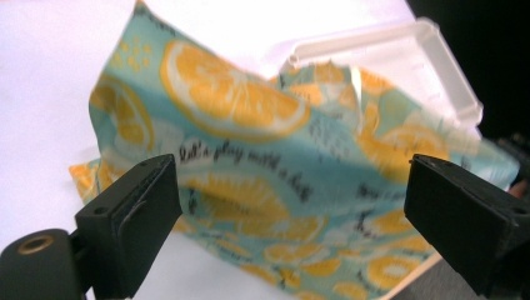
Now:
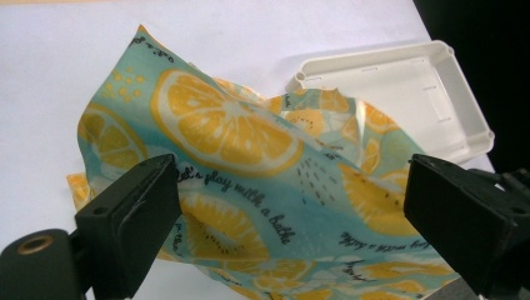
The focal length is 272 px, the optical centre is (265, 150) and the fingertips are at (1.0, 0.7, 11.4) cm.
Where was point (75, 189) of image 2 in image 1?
[79, 179]
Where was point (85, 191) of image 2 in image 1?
[89, 180]
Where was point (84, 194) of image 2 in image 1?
[88, 182]
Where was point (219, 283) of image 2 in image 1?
[229, 263]
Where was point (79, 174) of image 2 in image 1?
[81, 164]
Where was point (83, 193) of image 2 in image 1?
[87, 181]
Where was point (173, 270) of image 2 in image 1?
[181, 254]
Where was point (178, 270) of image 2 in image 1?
[187, 253]
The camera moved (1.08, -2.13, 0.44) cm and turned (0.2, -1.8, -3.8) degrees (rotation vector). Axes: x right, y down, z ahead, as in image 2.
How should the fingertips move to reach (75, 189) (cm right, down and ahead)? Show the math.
Match in image 1: (79, 179)
Lens distortion: small
With the camera's turn undone = (79, 179) rotated by (-0.2, 1.8, 3.8) degrees = (90, 167)
Disparity in y = 167 - 189 = -22 px
Pixels from centre = 167 - 150 = 17 px
Depth = (focal length × move down - pixels from centre × move ahead) / disparity = (272 × (-2.13) - 17 × 0.44) / (-22) = (-579.36 - 7.48) / (-22) = -586.84 / (-22) = 26.7 cm
Right of the camera = (x - centre x) × depth / focal length = (75 - 265) × 26.7 / 272 = -18.7 cm
Down from the camera = (y - centre y) × depth / focal length = (189 - 150) × 26.7 / 272 = 3.8 cm
Offset = (right, down, depth) - fingertips = (-18.7, 3.8, 26.7) - (1.0, 0.7, 11.4) = (-19.7, 3.1, 15.3) cm
Would the fingertips close on that exact spot? no
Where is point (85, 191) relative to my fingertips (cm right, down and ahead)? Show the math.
Match in image 1: (89, 180)
Lens distortion: small
With the camera's turn undone = (89, 180) rotated by (-0.2, 1.8, 3.8) degrees = (99, 169)
Disparity in y = 169 - 191 = -22 px
Pixels from centre = 169 - 150 = 19 px
Depth = (focal length × move down - pixels from centre × move ahead) / disparity = (272 × (-2.13) - 19 × 0.44) / (-22) = (-579.36 - 8.36) / (-22) = -587.72 / (-22) = 26.7 cm
Right of the camera ≈ -17.8 cm
Down from the camera ≈ 4.1 cm
Offset = (right, down, depth) - fingertips = (-17.8, 4.1, 26.7) - (1.0, 0.7, 11.4) = (-18.8, 3.4, 15.3) cm
Would the fingertips close on that exact spot? no
